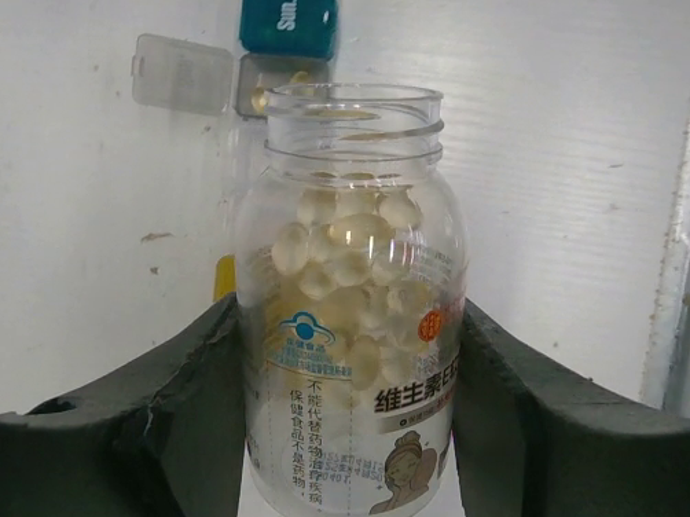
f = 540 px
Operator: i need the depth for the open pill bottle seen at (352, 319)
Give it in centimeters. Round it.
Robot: I'd estimate 10 centimeters.
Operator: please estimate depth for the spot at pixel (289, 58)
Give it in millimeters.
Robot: About 225 millimeters.
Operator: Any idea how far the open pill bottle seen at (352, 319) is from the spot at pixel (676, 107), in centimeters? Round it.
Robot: I'd say 21 centimeters.
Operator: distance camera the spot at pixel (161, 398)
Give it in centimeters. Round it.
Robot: Looks like 8 centimeters.
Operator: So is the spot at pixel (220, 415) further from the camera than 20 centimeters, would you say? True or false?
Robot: false
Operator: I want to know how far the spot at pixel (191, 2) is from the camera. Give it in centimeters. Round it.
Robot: Roughly 25 centimeters.
